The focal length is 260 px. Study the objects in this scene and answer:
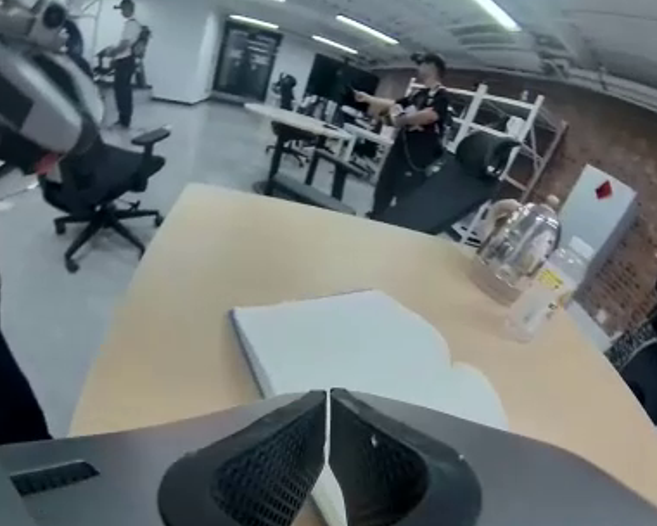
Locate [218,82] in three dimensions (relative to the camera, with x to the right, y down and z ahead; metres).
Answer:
(-2.428, -4.031, 4.885)

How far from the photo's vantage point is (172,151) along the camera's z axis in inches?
103.87

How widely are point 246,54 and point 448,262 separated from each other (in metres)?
6.39

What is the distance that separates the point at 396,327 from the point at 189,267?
26.6 centimetres

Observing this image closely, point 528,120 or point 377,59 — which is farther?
point 377,59

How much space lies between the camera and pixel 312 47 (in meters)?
4.69

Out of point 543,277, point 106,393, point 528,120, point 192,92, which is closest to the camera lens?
point 106,393

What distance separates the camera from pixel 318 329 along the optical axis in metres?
0.28

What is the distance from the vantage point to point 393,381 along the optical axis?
25.0 cm

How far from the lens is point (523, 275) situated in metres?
0.46

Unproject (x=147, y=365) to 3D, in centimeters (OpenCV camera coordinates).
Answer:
(-14.8, 8.4, 17.9)

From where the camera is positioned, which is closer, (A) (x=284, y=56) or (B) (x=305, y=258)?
(B) (x=305, y=258)

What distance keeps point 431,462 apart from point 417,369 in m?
0.25

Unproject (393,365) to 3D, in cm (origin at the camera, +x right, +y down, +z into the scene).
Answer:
(7.1, 11.2, 26.8)

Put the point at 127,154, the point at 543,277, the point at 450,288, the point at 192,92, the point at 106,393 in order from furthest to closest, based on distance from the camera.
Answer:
the point at 192,92 → the point at 127,154 → the point at 450,288 → the point at 543,277 → the point at 106,393

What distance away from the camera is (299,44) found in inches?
181.94

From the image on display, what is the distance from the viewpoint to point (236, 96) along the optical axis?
5.11 metres

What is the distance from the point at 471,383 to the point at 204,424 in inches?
11.65

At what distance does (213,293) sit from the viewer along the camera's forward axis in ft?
0.88

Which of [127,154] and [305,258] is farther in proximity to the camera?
[127,154]

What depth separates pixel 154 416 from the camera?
0.15 metres

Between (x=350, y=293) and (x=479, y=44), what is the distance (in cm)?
460.1

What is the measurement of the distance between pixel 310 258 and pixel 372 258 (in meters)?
0.12
